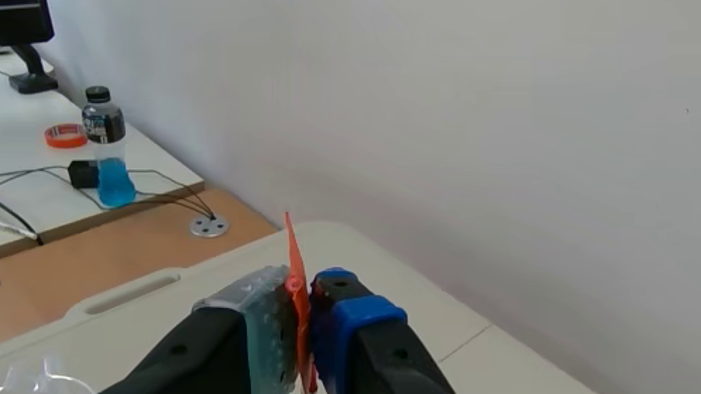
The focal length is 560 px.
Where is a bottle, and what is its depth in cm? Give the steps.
Location: (102, 116)
Opposite edges: (97, 87), (120, 205)
Apparent size = sqrt((120 - 97)^2 + (205 - 87)^2) = 120 px
Physical size: about 22.1 cm
Distance from the camera = focal length * physical size / apparent size = 560 * 22.1 / 120 = 103.1 cm
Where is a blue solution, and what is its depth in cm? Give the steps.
Location: (114, 184)
Opposite edges: (108, 158), (120, 204)
Apparent size = sqrt((120 - 108)^2 + (204 - 158)^2) = 48 px
Physical size: about 9.0 cm
Distance from the camera = focal length * physical size / apparent size = 560 * 9.0 / 48 = 105.0 cm
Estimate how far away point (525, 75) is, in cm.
60.5
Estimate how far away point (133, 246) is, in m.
0.989
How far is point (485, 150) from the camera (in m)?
0.680
